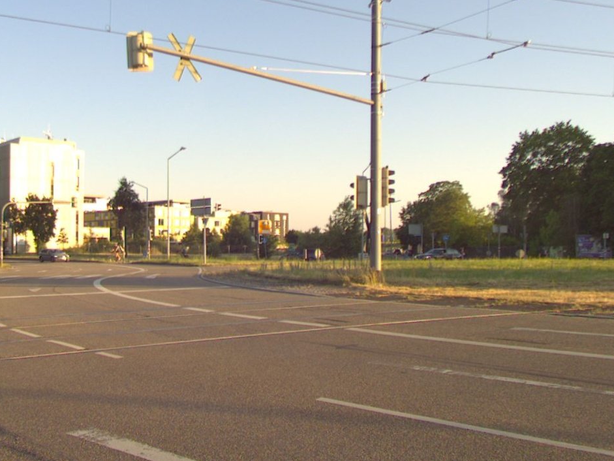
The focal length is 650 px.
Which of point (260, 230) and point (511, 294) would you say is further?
point (260, 230)

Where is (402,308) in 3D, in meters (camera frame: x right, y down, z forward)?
(1.97, 1.61, 14.35)

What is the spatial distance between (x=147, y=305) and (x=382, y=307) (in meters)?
5.39

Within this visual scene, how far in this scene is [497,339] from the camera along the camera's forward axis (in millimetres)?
10126

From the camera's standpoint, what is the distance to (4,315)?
12688 millimetres

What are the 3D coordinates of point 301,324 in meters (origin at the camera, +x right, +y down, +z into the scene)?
(-0.13, 1.61, 11.64)

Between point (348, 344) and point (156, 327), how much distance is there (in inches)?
140

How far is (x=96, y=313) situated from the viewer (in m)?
13.2

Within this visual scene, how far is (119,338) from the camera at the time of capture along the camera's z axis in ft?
31.9

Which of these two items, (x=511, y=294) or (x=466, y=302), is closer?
(x=466, y=302)

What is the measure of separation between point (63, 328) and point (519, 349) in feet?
23.6

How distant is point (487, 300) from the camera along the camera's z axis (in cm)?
1608

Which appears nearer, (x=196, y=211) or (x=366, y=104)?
(x=366, y=104)

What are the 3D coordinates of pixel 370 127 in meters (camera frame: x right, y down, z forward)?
(1.81, -2.98, 19.94)

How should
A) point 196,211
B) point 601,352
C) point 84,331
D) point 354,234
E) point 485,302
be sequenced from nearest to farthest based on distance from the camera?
point 601,352 < point 84,331 < point 485,302 < point 196,211 < point 354,234

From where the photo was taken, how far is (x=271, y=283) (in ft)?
73.3

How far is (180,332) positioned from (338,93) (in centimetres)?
1048

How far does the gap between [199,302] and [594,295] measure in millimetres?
9685

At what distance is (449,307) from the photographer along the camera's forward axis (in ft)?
48.4

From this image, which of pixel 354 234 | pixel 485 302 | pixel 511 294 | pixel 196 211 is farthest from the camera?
pixel 354 234

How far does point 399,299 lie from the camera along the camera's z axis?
16.4 m

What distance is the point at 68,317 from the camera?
12.7 m

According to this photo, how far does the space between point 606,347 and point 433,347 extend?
88.9 inches
